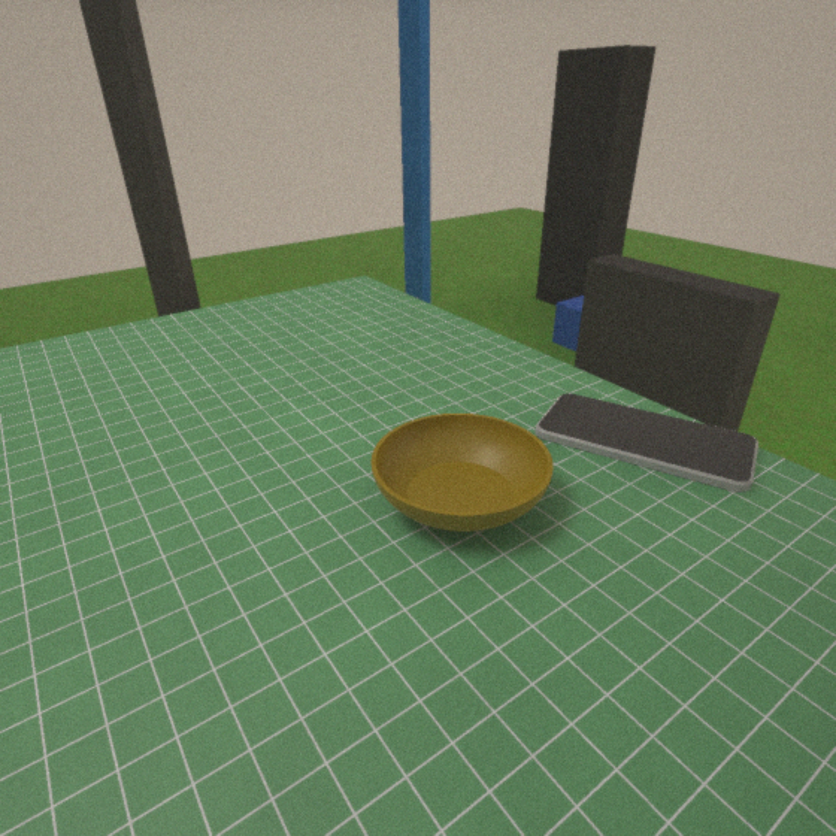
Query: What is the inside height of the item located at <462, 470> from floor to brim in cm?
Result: 2.6 centimetres
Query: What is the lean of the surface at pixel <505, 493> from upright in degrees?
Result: 88 degrees
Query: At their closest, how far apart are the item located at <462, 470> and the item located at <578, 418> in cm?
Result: 4.1 centimetres
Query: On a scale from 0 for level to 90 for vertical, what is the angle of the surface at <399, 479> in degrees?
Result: 38 degrees
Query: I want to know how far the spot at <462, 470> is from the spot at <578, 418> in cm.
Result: 10.8 centimetres
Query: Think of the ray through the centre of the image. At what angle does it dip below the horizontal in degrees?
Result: 30 degrees
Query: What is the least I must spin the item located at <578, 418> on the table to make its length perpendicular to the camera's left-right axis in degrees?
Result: 59 degrees
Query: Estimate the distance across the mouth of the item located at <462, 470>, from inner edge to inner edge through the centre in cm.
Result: 10.3 centimetres
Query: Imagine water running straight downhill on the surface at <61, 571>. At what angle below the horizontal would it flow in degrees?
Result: 0 degrees
